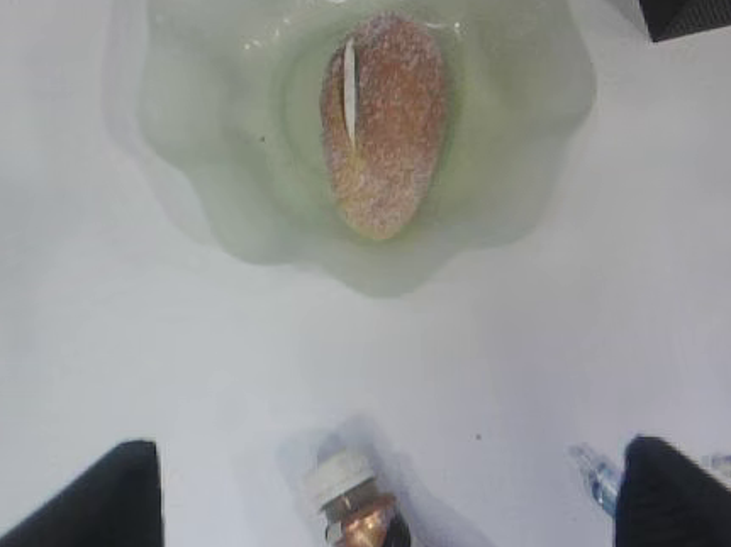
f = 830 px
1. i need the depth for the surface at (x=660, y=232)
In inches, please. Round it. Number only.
17
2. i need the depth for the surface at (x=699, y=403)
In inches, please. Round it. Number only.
17
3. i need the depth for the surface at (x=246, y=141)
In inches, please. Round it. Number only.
18
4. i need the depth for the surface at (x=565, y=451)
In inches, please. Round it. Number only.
17
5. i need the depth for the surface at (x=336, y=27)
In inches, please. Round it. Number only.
18
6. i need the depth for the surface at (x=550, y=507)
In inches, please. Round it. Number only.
16
